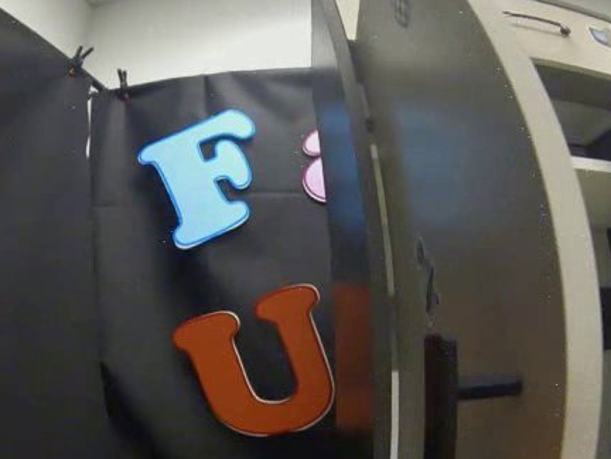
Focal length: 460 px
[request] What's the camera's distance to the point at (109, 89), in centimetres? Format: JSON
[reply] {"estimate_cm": 98.5}
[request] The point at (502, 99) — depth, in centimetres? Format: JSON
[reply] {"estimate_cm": 16.6}
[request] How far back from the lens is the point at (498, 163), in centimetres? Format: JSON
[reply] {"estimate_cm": 17.9}
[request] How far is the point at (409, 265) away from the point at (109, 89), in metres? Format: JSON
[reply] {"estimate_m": 0.937}
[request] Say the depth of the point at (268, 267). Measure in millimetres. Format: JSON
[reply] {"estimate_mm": 906}
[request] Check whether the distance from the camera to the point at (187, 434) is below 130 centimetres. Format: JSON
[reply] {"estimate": true}
